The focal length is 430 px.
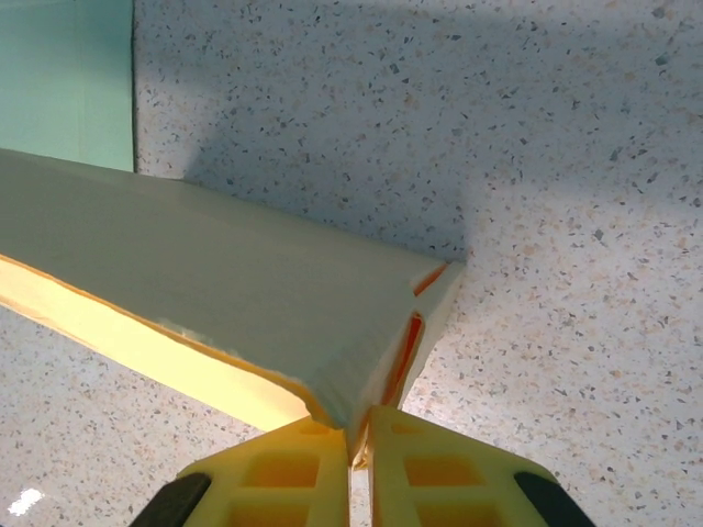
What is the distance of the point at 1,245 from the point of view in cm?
9.7

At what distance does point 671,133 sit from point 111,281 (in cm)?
19.4

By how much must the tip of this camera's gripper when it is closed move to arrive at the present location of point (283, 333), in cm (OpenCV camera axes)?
(-1.5, -2.2, -0.8)

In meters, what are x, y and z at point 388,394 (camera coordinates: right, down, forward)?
(0.008, 0.030, 0.102)

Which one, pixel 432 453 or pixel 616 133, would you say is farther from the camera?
pixel 616 133

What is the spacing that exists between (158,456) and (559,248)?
249mm

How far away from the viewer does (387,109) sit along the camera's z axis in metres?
0.193

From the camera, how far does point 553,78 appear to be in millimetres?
171

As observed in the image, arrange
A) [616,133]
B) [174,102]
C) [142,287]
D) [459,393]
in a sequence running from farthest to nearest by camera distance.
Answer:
[174,102] → [459,393] → [616,133] → [142,287]

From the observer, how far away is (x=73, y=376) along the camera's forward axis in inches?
10.69

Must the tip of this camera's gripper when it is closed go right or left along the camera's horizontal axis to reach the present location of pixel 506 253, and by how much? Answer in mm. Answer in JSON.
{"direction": "right", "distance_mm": 65}

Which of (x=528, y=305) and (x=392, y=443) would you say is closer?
(x=392, y=443)

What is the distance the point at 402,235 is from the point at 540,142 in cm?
6.9

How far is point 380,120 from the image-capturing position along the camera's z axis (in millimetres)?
195

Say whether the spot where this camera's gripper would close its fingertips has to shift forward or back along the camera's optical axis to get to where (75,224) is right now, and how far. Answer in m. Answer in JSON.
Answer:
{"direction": "forward", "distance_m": 0.018}

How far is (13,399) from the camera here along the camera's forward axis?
291 millimetres

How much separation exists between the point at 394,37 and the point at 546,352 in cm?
15.3

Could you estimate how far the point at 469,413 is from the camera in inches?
7.75

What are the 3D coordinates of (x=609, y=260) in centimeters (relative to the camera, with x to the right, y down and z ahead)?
(10.4, -0.3, 17.3)

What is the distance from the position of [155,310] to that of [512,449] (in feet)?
0.562

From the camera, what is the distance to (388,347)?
0.091m

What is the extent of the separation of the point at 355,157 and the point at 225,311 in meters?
0.130

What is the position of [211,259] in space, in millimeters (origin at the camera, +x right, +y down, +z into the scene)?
(-35, -2, 107)

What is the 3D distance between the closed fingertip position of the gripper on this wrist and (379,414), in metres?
0.012

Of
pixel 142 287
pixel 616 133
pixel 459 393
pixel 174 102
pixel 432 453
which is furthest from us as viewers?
pixel 174 102

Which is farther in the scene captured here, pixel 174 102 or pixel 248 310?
pixel 174 102

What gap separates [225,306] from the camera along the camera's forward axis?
0.090 m
